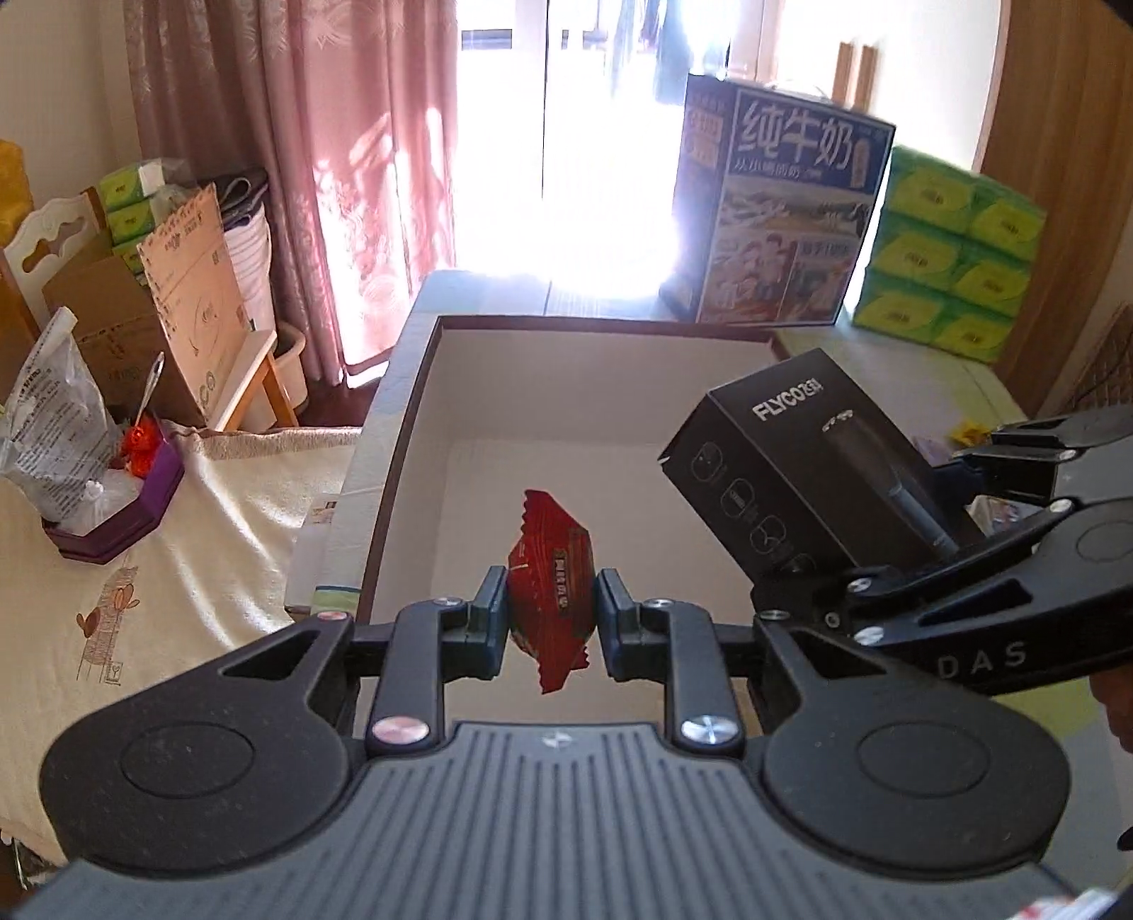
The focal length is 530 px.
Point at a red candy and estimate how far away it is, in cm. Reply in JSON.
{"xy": [552, 560], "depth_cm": 12.1}
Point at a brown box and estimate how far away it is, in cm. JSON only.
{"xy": [195, 320], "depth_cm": 85.2}
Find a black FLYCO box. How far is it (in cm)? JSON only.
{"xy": [788, 461], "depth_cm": 15.7}
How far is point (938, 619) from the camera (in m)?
0.09
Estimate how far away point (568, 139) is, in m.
1.40
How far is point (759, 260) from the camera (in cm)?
50.9
